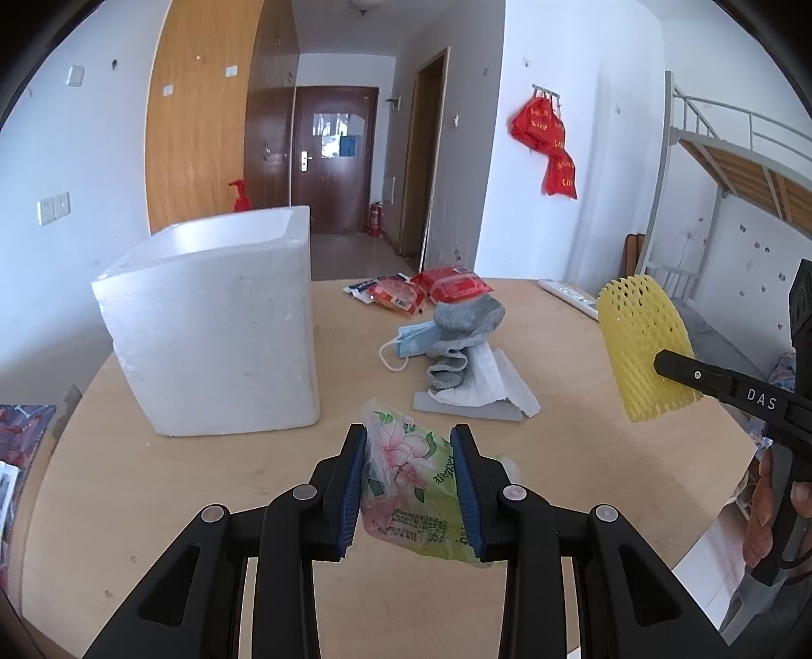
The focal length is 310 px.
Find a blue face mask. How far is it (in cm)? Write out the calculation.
Pixel: (412, 339)
Opposite edges: (398, 331), (420, 355)
Size in the image = √((420 - 398)² + (355 - 331)²) = 33 px
Actual size ≈ 3.9 cm
Depth = focal length · actual size / size in the image = 310 · 3.9 / 33 = 36.6 cm
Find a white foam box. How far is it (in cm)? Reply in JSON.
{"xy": [207, 314], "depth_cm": 17.5}
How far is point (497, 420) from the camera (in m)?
0.288
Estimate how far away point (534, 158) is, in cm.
141.1
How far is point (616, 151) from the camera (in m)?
1.442
